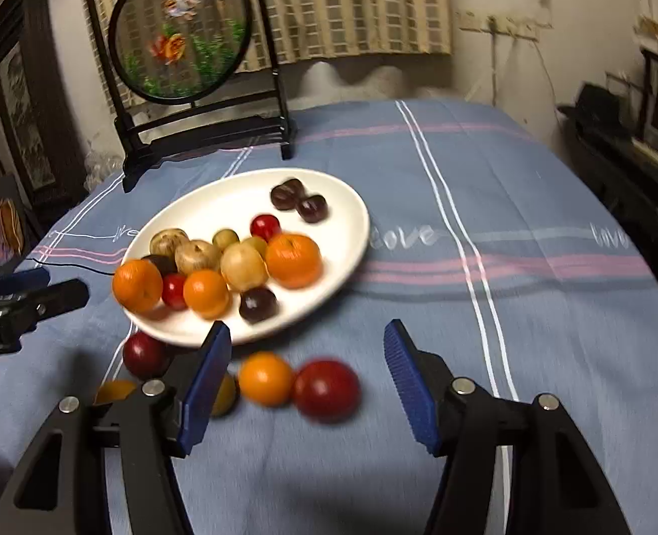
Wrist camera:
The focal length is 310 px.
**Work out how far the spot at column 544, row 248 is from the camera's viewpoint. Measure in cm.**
24.3 centimetres

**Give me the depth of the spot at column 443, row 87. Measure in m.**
0.960 metres

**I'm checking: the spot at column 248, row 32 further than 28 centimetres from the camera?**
Yes

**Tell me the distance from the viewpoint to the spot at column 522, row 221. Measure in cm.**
27.5 centimetres

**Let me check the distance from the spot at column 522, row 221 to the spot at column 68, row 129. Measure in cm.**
183.0 centimetres

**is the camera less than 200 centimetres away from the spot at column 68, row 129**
Yes

